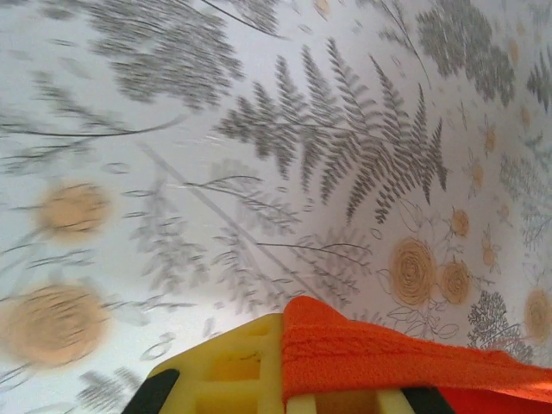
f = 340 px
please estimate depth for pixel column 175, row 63 141 mm
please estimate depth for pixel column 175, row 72 141 mm
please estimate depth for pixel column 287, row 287 156 mm
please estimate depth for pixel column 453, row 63 239 mm
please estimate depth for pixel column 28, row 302 109 mm
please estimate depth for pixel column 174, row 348 130 mm
